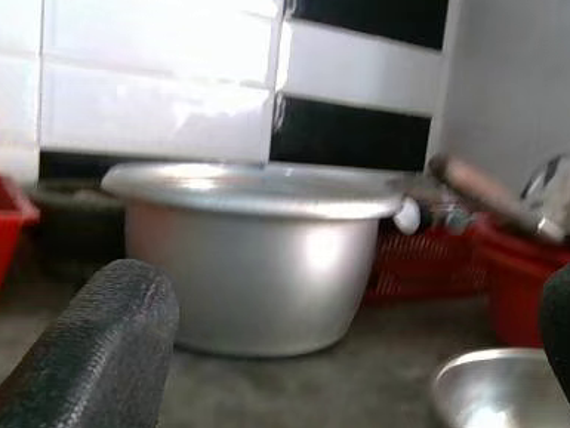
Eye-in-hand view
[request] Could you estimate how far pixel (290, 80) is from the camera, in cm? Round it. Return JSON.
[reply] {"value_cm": 81}
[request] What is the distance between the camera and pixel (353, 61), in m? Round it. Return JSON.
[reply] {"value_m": 0.85}
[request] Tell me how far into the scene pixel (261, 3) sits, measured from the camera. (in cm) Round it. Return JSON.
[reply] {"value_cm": 78}
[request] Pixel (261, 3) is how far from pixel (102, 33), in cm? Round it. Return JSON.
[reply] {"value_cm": 20}
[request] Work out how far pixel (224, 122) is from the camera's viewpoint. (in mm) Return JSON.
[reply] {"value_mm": 781}
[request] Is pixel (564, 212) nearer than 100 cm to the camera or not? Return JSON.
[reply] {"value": true}
